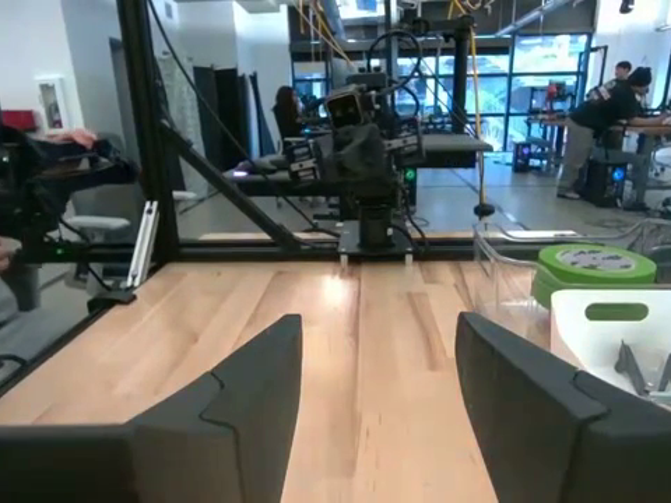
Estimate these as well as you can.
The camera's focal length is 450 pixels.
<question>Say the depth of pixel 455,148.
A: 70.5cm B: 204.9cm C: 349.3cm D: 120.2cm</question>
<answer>D: 120.2cm</answer>
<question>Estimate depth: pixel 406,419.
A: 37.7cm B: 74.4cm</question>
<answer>A: 37.7cm</answer>
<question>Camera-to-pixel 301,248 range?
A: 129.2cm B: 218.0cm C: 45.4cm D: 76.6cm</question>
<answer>D: 76.6cm</answer>
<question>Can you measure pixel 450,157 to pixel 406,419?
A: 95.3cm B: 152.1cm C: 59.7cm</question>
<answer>A: 95.3cm</answer>
